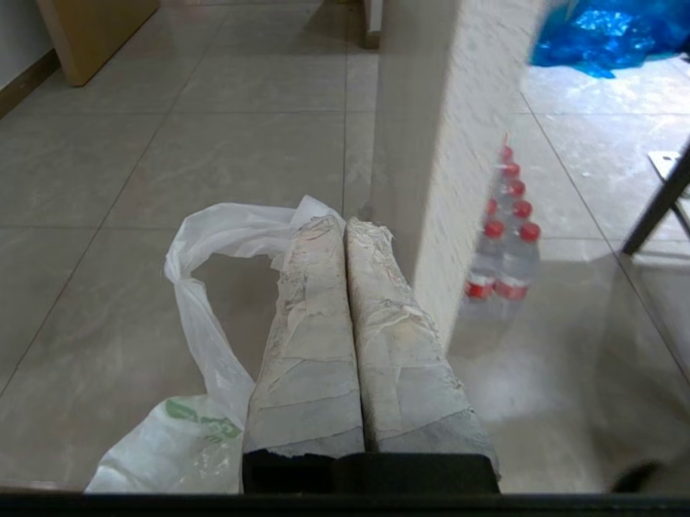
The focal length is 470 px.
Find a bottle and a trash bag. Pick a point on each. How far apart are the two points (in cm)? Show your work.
Bottle: pixel (520, 243), depth ≈ 79.0 cm
Trash bag: pixel (601, 34), depth ≈ 168.9 cm
Difference in the image plane ≈ 109.0 cm
Depth difference = 168.9 − 79.0 = 89.9 cm
Distance = √(difference in the image plane² + depth difference²) = √(109.0² + 89.9²) = 141.3 cm
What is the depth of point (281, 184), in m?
1.271
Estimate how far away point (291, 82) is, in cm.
173.8
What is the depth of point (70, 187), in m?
1.302
